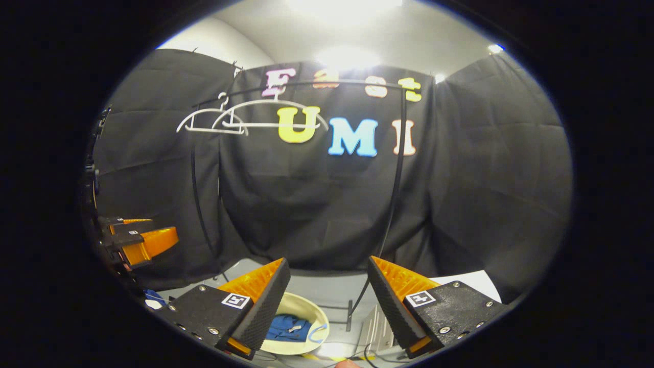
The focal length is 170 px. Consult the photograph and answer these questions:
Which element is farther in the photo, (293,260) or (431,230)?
(293,260)

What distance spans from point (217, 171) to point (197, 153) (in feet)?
0.78

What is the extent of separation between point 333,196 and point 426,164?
0.72 meters

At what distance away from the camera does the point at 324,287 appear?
0.96 m

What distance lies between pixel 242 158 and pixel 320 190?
0.62m

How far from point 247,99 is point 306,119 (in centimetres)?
53.3

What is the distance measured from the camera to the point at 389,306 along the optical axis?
0.08 metres

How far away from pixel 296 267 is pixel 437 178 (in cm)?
126.0

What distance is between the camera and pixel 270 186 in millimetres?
1077

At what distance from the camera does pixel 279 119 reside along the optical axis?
1.03 m

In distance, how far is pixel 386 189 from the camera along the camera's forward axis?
1081mm

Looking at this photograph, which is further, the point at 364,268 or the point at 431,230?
the point at 364,268

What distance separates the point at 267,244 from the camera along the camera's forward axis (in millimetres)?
1108

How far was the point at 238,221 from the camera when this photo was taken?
3.614 feet

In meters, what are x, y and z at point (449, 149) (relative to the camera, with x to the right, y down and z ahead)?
(0.770, -0.276, 0.796)

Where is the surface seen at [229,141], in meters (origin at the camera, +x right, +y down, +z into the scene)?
(-0.730, -0.387, 1.007)

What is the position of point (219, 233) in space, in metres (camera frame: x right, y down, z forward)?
(-0.813, 0.392, 0.993)

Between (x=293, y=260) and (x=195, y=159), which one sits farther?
(x=293, y=260)

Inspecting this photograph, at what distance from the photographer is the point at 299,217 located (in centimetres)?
109.1

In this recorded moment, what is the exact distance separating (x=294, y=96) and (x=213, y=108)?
0.62 meters

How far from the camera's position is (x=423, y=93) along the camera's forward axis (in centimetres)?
92.3
